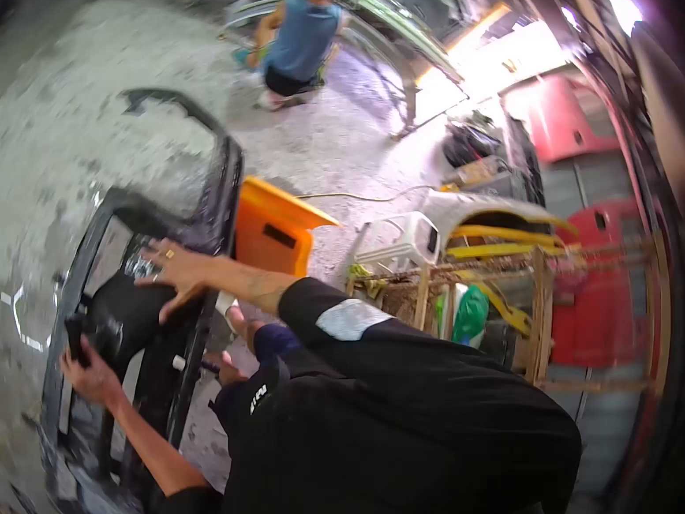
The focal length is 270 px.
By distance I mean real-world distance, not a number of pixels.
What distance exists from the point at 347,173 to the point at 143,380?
5.974 feet

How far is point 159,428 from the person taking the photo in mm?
387

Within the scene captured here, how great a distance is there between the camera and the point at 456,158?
8.952ft

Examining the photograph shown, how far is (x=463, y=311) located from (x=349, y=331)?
128.9cm

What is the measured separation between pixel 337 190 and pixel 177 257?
1457 millimetres

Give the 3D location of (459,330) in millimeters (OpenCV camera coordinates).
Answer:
(654, 395, 1361)

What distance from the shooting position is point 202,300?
0.497 meters

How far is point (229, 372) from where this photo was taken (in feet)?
3.037

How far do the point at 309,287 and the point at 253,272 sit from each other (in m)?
0.102

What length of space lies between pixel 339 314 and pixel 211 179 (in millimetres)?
456

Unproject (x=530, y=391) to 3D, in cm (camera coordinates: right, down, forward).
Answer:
(15.5, 10.4, 15.9)

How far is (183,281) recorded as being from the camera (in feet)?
1.363

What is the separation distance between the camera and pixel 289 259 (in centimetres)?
105.6

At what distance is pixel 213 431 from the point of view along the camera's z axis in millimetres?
1148

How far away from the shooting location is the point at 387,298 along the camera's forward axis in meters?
1.894

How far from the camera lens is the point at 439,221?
6.450 feet

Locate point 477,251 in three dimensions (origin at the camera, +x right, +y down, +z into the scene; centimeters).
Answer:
(103.6, -5.4, 189.0)
